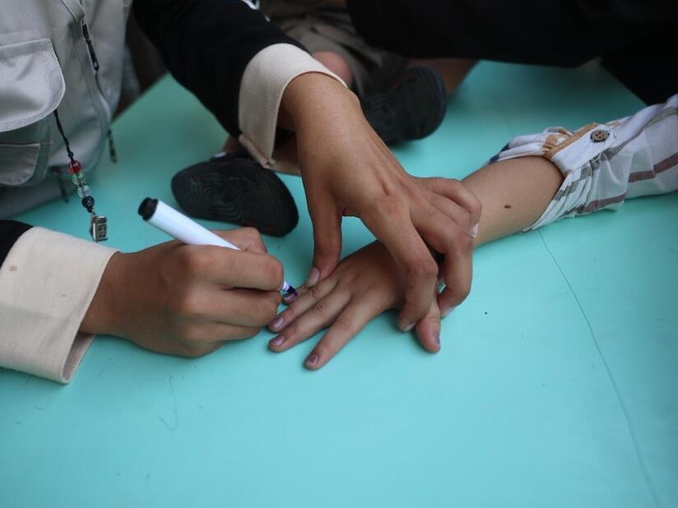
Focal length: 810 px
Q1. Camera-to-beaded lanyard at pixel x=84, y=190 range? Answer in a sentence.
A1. The beaded lanyard at pixel x=84, y=190 appears at a camera distance of 54.7 centimetres.

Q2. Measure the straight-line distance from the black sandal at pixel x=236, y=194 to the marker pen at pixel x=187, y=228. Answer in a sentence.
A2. Measured in 3D, the distance from the black sandal at pixel x=236, y=194 to the marker pen at pixel x=187, y=228 is 12.7 centimetres.

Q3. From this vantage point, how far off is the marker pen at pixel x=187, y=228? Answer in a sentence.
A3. The range from the camera to the marker pen at pixel x=187, y=228 is 44.2 centimetres.

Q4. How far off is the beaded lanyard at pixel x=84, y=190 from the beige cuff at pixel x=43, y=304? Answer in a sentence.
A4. The real-world distance between the beige cuff at pixel x=43, y=304 and the beaded lanyard at pixel x=84, y=190 is approximately 10.9 centimetres.

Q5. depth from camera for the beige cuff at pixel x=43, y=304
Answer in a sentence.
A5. The distance between the lens and the beige cuff at pixel x=43, y=304 is 46.5 centimetres.

